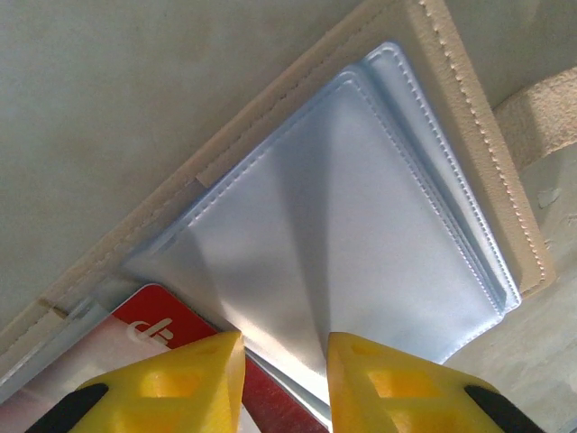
Please tell me the depth of the spot at pixel [245, 375] as seen from the camera. Report lengths in mm. Roughly is fine. Number only.
95
For the log: distance between the spot at pixel [245, 375] and the holder at [477, 153] in mm? Roughly is fine. Number only.
83
Can you estimate how far the spot at pixel [214, 83] is from the spot at pixel [183, 201] in mm? Roughly is fine. Number only.
25
Checking: how far is the holder at [477, 153] from my camera right now in mm? Roughly is fine. Number only.
88
What distance is the spot at pixel [489, 333] from the camera at in mm? Roughly is fine. Number only.
129
Camera-to-spot at pixel [183, 201] range in mm? Roughly is fine. Number only.
77
So how far away from us is the spot at pixel [322, 225] in this picture in mm? Roughly is fine. Number only.
82
